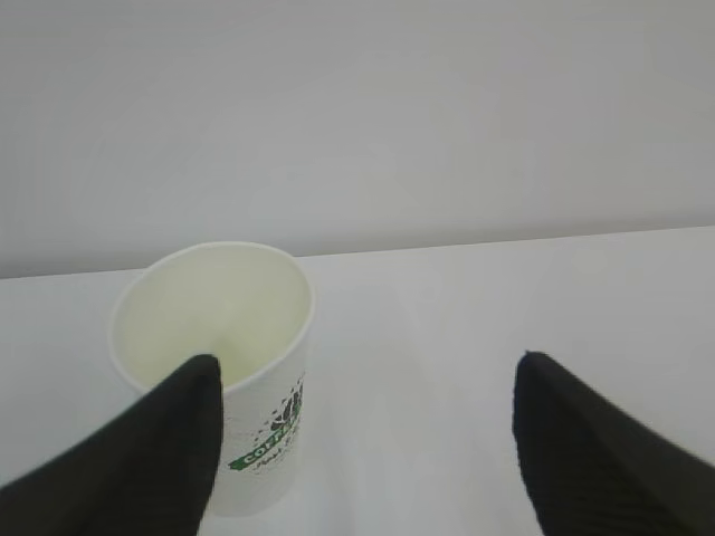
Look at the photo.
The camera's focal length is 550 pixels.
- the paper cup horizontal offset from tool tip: 6.7 centimeters left.
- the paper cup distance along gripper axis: 14.6 centimeters.
